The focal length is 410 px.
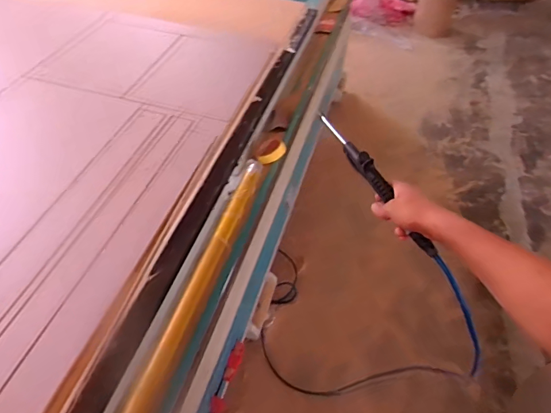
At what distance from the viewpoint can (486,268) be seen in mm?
489

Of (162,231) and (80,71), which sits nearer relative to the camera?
(162,231)

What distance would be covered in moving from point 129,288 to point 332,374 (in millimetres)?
1041

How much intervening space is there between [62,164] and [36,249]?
228mm

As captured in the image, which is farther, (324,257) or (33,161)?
(324,257)

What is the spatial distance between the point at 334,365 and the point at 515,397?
616 millimetres

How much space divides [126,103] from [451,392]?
145.5 cm

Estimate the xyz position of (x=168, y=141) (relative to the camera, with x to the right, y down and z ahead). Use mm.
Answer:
(-280, -172, 1063)

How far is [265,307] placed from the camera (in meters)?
1.658

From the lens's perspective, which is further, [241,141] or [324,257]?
[324,257]

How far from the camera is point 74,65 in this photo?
1.626 m

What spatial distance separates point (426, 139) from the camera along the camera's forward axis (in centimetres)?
256.6

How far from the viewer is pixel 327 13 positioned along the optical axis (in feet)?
6.953

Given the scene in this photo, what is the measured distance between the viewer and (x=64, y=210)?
94.4 cm

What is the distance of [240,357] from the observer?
1.544 metres

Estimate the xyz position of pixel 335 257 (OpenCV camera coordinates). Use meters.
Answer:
(0.272, 0.229, 1.872)

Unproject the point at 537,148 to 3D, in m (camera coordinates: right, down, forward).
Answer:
(1.564, -0.350, 2.393)

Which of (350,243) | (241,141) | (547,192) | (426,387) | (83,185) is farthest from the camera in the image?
(547,192)

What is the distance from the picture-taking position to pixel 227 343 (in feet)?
5.046

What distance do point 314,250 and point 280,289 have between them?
9.74 inches

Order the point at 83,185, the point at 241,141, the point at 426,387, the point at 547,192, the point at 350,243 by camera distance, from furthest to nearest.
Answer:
the point at 547,192 → the point at 350,243 → the point at 426,387 → the point at 241,141 → the point at 83,185

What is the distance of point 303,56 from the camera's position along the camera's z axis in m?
1.667

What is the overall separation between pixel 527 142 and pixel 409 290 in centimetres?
144.5
